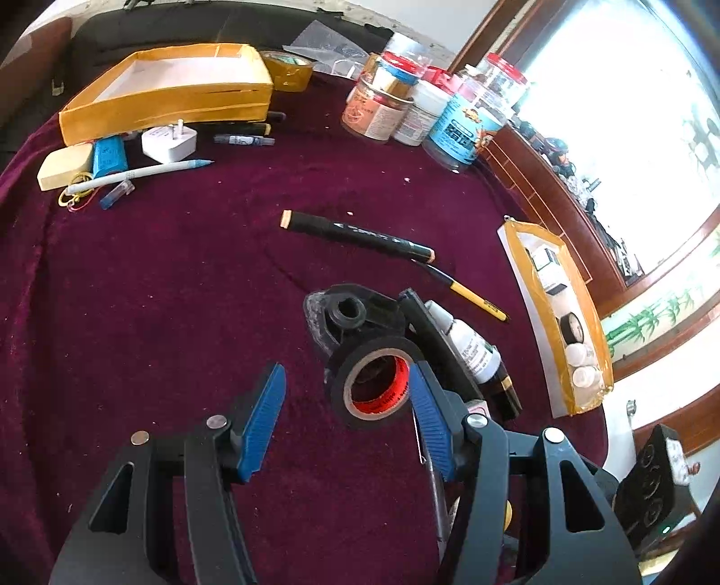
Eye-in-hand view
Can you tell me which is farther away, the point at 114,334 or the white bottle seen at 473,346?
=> the white bottle seen at 473,346
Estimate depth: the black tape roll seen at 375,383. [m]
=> 0.173 metres
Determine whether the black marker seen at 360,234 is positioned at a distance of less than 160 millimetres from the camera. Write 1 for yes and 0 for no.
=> 0
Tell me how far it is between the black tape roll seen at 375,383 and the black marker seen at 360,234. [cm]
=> 12.1 centimetres
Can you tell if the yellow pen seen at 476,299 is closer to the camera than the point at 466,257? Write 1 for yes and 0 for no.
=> 1
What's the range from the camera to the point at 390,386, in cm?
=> 17.1 centimetres
